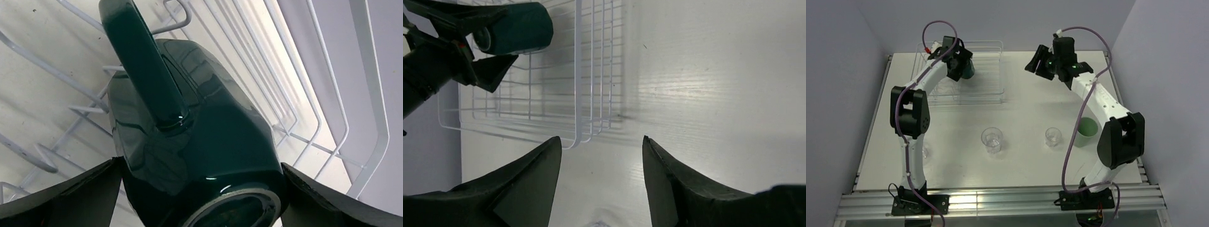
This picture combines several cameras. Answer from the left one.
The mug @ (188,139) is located 54 millimeters from the end effector's fingertips.
